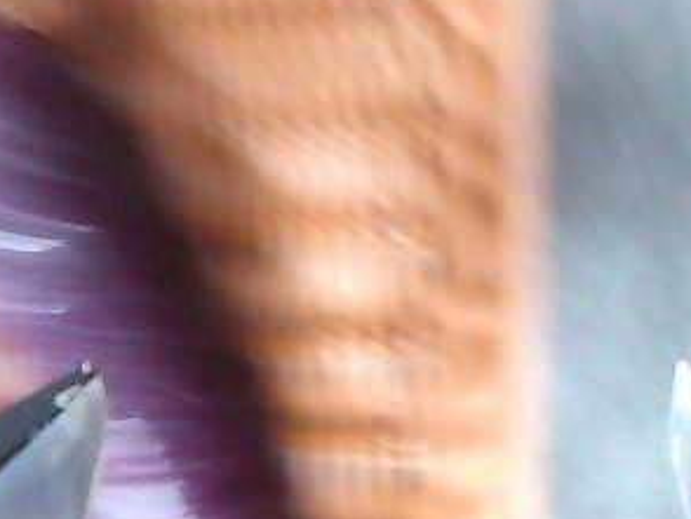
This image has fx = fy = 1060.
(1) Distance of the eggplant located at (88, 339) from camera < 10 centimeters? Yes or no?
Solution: No
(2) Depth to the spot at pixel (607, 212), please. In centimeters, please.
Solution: It's about 19.6 centimeters away.
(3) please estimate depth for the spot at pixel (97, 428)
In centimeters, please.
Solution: I'd estimate 12.7 centimeters.
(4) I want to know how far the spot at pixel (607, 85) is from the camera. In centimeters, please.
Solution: Roughly 19.3 centimeters from the viewpoint.
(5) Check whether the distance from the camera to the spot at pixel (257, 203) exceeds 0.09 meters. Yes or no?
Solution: Yes
